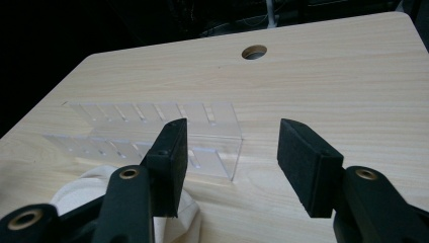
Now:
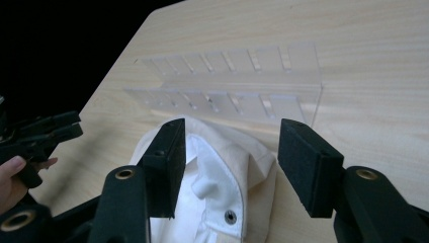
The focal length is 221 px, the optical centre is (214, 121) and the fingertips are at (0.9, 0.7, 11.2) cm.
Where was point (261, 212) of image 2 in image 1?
out of view
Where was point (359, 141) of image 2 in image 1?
[271, 187]
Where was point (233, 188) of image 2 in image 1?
out of view
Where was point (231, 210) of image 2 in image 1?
out of view
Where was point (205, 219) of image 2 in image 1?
out of view
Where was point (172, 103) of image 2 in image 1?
[99, 151]
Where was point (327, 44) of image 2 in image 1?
[246, 101]
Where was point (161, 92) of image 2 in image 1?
[87, 140]
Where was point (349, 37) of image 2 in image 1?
[263, 97]
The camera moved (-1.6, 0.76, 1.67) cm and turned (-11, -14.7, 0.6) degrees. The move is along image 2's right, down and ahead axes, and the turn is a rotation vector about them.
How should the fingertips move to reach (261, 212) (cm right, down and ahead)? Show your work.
Same point in image 1: out of view, so can't triangulate
Depth ≈ 20.3 cm
Right of the camera = (x − centre x) × depth ÷ focal length = (261 − 214) × 20.3 ÷ 221 = 4.3 cm
Down from the camera = (y − centre y) × depth ÷ focal length = (212 − 121) × 20.3 ÷ 221 = 8.4 cm
From the fingertips = (right, down, depth) − fingertips = (4.3, 8.4, 20.3) − (0.9, 0.7, 11.2) = (3.4, 7.7, 9.1) cm
Would the fingertips close on that exact spot? no
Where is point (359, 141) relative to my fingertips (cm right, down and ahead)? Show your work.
Same point in image 1: (271, 187)
Lens distortion: small
Without the rotation = (271, 187) rotated by (11, 14.7, -0.6) degrees = (334, 146)
Shift in x = 334 − 359 = -25 px
Pixels from centre = 334 − 214 = 120 px
Depth = (focal length × move right − pixels from centre × move ahead) ÷ shift = (221 × (-1.6) − 120 × 1.67) ÷ (-25) = (-353.6 − 200.4) ÷ (-25) = -554 ÷ (-25) = 22.2 cm
Right of the camera ≈ 14.8 cm
Down from the camera ≈ 2.0 cm
From the fingertips = (right, down, depth) − fingertips = (14.8, 2.0, 22.2) − (0.9, 0.7, 11.2) = (13.9, 1.3, 11.0) cm
Would the fingertips close on that exact spot? no
